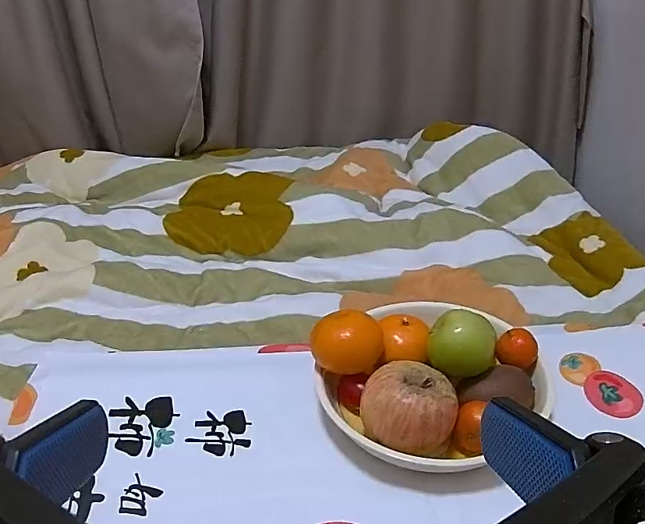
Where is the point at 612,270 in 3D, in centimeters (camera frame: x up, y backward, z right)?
(-1.4, -93.4, 51.1)

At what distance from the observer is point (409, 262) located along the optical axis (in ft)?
3.238

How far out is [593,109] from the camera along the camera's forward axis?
4.708 ft

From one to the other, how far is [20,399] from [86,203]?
2.759 feet

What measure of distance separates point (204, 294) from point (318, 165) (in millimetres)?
540

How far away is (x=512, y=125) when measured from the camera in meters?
1.565

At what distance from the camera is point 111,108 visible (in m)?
1.351

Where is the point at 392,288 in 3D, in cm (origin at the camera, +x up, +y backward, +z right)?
(-4.3, -94.0, 11.4)

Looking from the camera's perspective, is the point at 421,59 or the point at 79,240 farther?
the point at 421,59

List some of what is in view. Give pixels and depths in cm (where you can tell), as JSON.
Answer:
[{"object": "cream bowl", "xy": [416, 459], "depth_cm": 38.6}, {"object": "green apple", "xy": [460, 341], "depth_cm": 43.9}, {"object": "wrinkled red apple", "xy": [409, 406], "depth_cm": 39.1}, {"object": "white printed cloth", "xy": [225, 511], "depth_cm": 38.7}, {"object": "flowered striped quilt", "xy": [225, 231], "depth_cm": 108.8}, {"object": "brown kiwi", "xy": [501, 384]}]

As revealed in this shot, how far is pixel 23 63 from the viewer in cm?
128.1

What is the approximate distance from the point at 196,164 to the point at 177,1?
373mm

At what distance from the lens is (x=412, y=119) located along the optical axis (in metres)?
1.530

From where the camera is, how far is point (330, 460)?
1.413 feet

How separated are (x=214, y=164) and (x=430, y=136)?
518 mm

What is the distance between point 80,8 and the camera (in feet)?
4.025

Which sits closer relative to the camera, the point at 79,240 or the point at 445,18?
the point at 79,240

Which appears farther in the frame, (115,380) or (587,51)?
(587,51)
